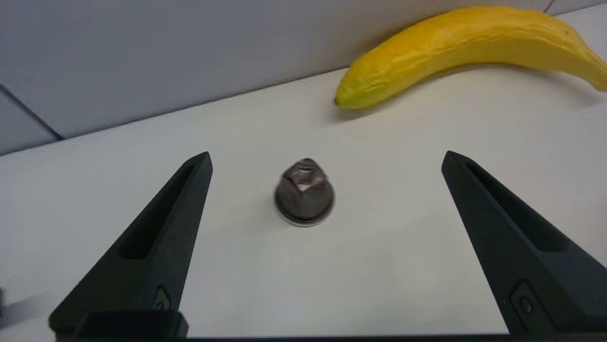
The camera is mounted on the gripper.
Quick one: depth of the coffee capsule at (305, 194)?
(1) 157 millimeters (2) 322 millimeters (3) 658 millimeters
(1) 157 millimeters

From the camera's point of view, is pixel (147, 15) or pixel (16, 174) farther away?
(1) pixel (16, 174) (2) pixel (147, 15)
(1) pixel (16, 174)

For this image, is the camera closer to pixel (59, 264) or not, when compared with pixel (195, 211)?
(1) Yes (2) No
(2) No

